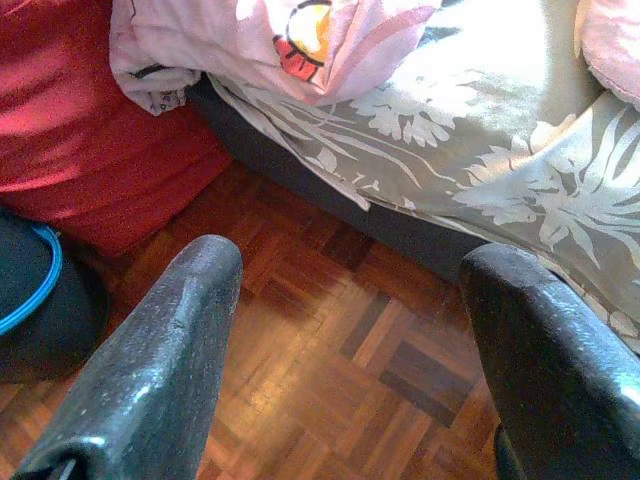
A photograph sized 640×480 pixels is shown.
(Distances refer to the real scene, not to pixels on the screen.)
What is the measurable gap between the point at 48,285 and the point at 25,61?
0.955 ft

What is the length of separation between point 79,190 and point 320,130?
0.413 metres

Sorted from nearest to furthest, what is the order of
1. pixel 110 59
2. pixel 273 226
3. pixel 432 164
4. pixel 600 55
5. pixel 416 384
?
pixel 600 55, pixel 432 164, pixel 110 59, pixel 416 384, pixel 273 226

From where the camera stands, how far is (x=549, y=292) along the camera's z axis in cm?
7.2

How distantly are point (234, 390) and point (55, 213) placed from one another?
0.396 meters

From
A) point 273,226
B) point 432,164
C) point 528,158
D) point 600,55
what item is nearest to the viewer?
point 600,55

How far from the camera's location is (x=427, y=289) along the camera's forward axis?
0.663 m

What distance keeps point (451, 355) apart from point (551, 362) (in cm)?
60.7

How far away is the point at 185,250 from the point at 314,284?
24.40 inches

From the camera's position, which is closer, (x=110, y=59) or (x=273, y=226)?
(x=110, y=59)

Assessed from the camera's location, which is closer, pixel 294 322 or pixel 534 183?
pixel 534 183

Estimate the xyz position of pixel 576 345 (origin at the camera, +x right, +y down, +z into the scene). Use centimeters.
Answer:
(3.9, 1.6, 6.1)

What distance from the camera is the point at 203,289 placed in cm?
7.3

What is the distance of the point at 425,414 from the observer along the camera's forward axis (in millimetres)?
608

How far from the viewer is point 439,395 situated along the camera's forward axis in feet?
2.011

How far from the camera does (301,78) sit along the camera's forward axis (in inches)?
13.22

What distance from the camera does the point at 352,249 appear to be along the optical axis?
708 mm

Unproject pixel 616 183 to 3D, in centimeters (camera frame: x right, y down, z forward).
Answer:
(20.6, -4.0, 27.8)

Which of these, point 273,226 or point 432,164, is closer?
point 432,164

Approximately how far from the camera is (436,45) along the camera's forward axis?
1.020 ft

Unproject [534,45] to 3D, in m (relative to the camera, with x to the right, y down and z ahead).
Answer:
(0.154, -0.141, 0.288)

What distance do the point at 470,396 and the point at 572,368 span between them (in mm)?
614

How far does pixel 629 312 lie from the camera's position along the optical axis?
34.7 centimetres
